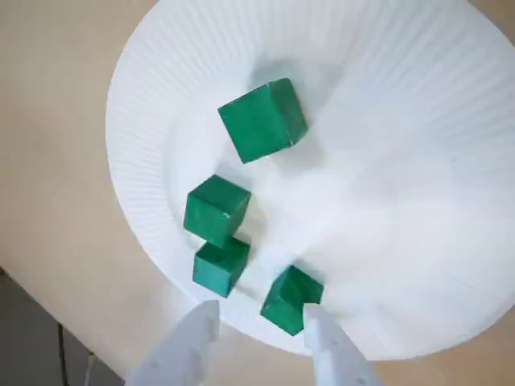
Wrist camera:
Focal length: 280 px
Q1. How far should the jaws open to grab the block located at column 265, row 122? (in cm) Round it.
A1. Approximately 3 cm

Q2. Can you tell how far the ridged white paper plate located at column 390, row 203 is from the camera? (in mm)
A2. Approximately 109 mm

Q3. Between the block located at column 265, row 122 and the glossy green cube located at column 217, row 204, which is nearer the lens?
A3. The block

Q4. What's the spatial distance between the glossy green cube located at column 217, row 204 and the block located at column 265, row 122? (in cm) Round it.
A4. Approximately 4 cm

